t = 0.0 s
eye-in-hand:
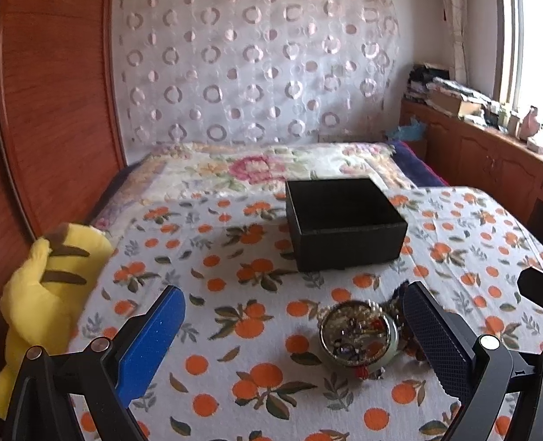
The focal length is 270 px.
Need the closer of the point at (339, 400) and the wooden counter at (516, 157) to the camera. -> the point at (339, 400)
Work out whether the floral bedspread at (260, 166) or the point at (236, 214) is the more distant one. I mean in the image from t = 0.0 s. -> The floral bedspread at (260, 166) lies farther out.
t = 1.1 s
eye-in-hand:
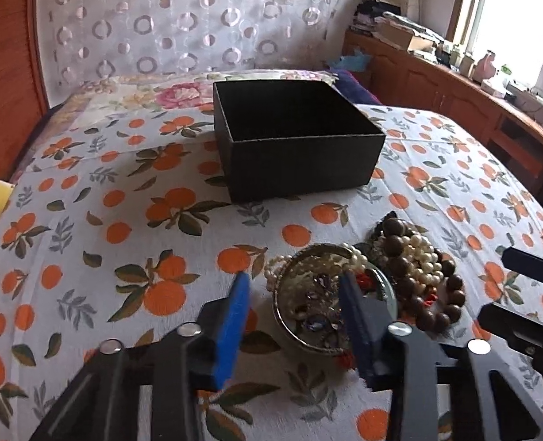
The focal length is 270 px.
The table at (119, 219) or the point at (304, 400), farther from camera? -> The table at (119, 219) lies farther out.
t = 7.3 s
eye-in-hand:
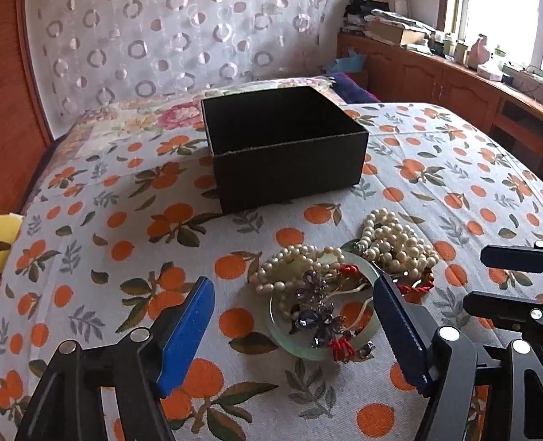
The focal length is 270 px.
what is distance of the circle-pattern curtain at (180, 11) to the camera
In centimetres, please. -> The depth is 141.7 centimetres.
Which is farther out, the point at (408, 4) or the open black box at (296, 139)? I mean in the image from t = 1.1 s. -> The point at (408, 4), it's more distant.
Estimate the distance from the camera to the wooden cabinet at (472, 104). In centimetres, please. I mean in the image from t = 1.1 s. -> 101.7 centimetres.
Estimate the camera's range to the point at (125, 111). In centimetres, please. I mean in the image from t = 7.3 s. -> 110.5 centimetres, roughly.
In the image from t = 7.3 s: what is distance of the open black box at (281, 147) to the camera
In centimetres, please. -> Its depth is about 19.0 centimetres.
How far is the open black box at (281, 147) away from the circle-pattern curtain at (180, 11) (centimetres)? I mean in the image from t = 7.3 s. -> I'd say 198.5 centimetres.
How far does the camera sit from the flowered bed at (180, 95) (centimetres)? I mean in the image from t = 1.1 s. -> 100.7 centimetres or so.
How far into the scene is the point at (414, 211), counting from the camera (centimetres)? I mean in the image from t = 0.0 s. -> Roughly 40.2 centimetres.
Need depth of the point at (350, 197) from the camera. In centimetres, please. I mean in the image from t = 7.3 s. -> I'd say 23.3 centimetres.
